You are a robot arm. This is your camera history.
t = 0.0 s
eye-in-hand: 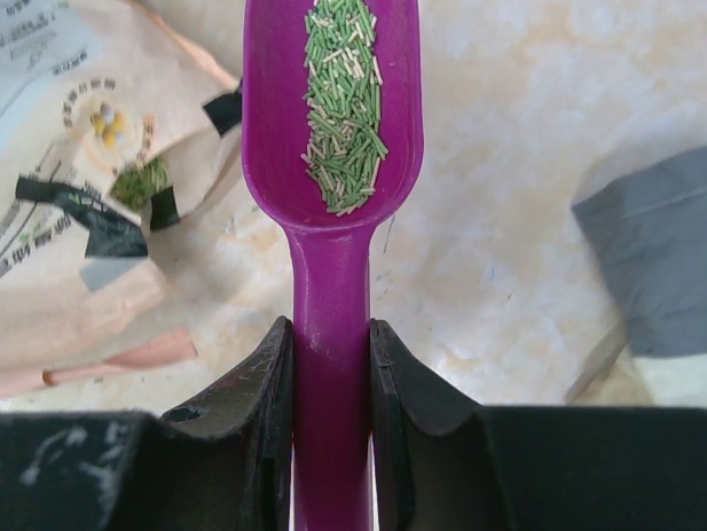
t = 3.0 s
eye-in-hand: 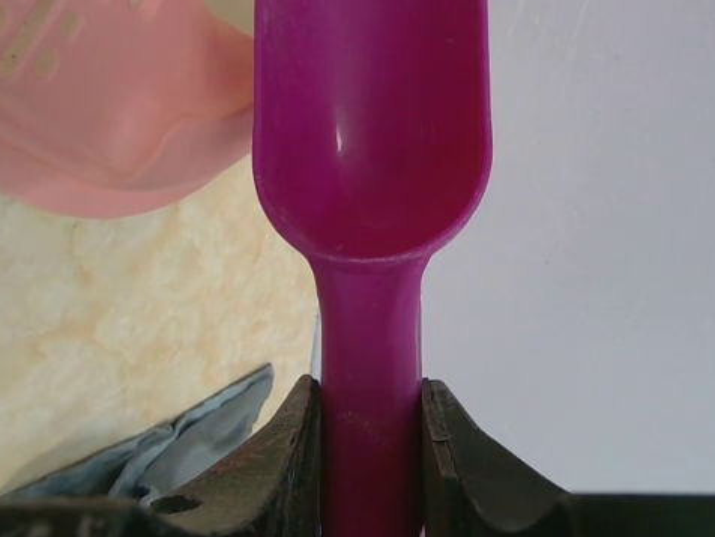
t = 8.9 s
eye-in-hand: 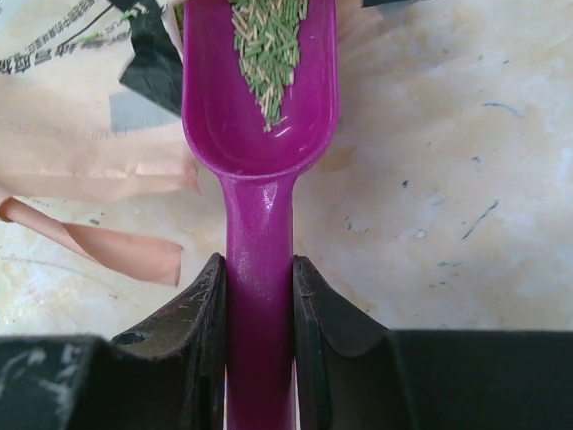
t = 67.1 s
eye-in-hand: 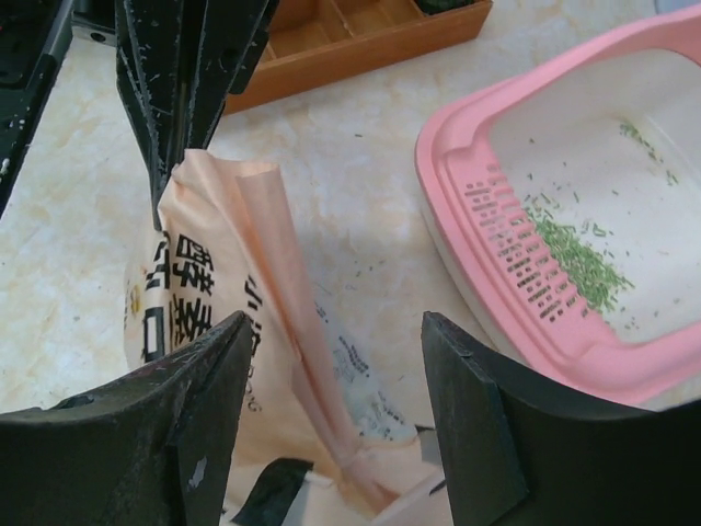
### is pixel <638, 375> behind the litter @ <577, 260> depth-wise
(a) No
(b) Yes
a

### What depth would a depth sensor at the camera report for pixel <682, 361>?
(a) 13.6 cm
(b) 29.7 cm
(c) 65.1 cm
b

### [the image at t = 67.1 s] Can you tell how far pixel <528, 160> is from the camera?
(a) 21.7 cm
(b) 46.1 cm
b

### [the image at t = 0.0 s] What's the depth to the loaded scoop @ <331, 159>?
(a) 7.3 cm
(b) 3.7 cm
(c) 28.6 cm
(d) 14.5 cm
d

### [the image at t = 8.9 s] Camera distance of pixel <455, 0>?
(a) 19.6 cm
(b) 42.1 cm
a

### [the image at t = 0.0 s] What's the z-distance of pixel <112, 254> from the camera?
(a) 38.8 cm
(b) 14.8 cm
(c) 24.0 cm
c

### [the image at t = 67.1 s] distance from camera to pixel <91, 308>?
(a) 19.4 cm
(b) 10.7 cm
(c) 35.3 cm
c

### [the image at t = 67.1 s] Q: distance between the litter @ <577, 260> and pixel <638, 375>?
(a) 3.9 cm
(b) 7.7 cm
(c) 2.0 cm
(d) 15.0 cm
d

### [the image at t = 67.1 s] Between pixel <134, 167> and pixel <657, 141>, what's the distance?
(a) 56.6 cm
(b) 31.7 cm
a

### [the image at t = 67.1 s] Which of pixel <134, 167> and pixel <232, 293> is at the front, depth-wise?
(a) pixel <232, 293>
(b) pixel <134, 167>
a

